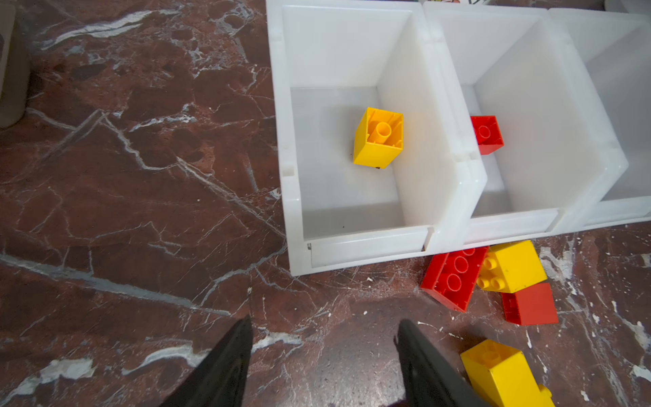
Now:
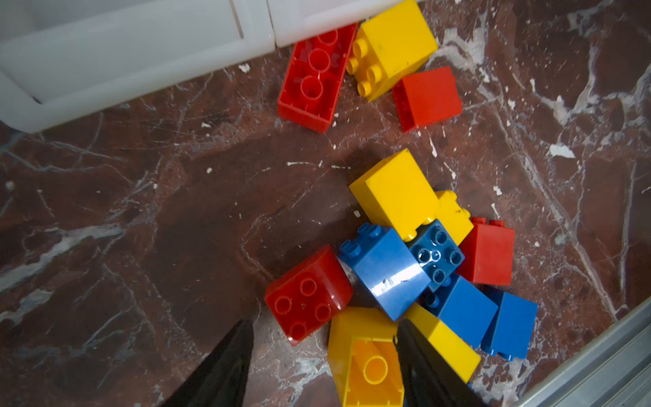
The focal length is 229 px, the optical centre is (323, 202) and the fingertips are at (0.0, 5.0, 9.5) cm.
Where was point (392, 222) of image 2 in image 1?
out of view
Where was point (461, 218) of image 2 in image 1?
out of view
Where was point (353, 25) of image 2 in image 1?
[486, 247]
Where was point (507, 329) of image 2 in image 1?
out of view
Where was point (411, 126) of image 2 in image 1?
[516, 321]
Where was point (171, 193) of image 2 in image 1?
[338, 323]
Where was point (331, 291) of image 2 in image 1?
out of view
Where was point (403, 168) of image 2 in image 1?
[519, 367]
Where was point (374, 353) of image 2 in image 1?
out of view
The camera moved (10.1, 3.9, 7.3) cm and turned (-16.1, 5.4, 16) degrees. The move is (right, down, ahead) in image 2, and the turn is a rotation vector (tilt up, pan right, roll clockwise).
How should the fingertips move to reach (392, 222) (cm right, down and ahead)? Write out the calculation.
In image 1: out of view, so can't triangulate
Estimated depth: about 12.8 cm
Right of the camera = (x - centre x) * depth / focal length = (392 - 323) * 12.8 / 229 = 3.9 cm
Down from the camera = (y - centre y) * depth / focal length = (222 - 202) * 12.8 / 229 = 1.1 cm
Offset = (right, down, depth) - fingertips = (3.9, 1.1, 12.8) - (0.0, 5.0, 9.5) = (3.9, -3.9, 3.3) cm
If I closed now, would that point be between the fingertips? no
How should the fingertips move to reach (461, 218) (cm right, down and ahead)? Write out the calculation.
In image 1: out of view, so can't triangulate
Estimated depth: about 15.5 cm
Right of the camera = (x - centre x) * depth / focal length = (461 - 323) * 15.5 / 229 = 9.3 cm
Down from the camera = (y - centre y) * depth / focal length = (218 - 202) * 15.5 / 229 = 1.1 cm
Offset = (right, down, depth) - fingertips = (9.3, 1.1, 15.5) - (0.0, 5.0, 9.5) = (9.3, -3.9, 6.0) cm
If I closed now, would that point be between the fingertips? no
